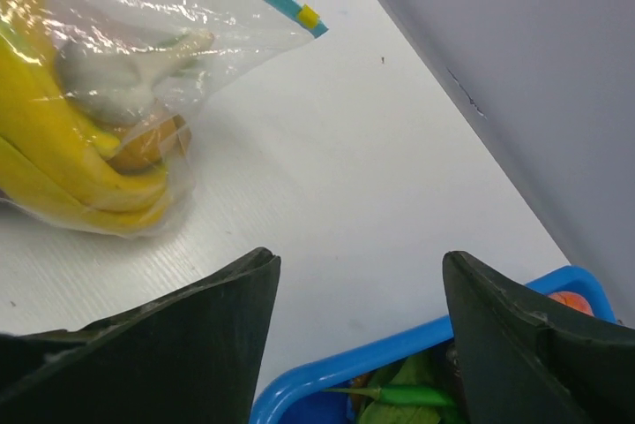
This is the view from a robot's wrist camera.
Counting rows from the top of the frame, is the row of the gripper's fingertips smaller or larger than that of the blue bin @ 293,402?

The row number is smaller for the gripper's fingertips.

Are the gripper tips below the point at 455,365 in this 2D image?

No.

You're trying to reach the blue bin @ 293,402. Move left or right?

Left, that's it.

